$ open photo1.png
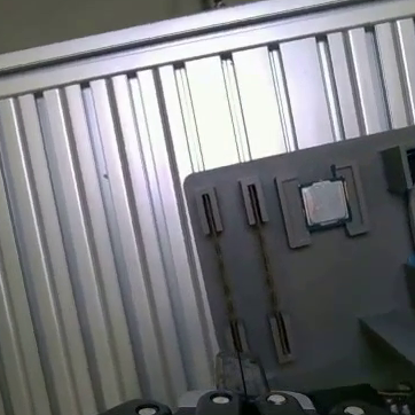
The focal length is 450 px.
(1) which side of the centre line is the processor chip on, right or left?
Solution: right
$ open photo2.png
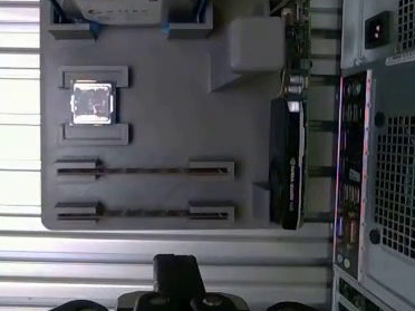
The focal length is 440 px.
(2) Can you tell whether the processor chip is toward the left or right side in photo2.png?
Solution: left
